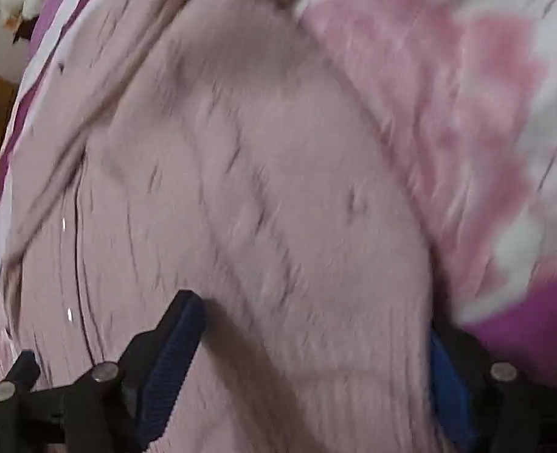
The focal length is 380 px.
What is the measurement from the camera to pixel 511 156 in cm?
6.9

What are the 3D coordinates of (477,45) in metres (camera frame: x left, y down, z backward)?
(-0.048, -0.044, -0.074)

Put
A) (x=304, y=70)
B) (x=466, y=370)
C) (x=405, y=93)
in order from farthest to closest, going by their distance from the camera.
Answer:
1. (x=304, y=70)
2. (x=405, y=93)
3. (x=466, y=370)

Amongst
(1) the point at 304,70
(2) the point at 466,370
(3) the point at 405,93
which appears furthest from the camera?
(1) the point at 304,70

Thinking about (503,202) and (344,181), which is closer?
(503,202)

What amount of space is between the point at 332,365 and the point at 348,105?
0.07 m

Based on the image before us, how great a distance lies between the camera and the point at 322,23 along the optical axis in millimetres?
116

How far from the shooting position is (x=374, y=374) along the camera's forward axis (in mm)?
90

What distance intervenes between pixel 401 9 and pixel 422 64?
2.0 cm

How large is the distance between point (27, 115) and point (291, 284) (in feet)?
1.92

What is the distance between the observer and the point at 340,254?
101 millimetres

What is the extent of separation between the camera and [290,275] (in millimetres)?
109

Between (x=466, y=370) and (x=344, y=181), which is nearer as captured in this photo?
(x=466, y=370)

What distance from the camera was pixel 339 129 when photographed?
10.5 centimetres

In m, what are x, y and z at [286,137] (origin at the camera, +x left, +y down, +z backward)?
(-0.002, -0.028, -0.116)

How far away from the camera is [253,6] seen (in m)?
0.13

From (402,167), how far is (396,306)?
0.04 m

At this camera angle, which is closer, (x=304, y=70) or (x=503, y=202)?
(x=503, y=202)

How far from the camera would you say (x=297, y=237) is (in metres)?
0.11

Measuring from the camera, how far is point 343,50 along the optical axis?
110mm

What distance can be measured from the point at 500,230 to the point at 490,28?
0.05 m

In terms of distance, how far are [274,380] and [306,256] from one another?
0.130 ft

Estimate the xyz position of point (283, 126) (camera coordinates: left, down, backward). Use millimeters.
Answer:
(-1, -32, -117)
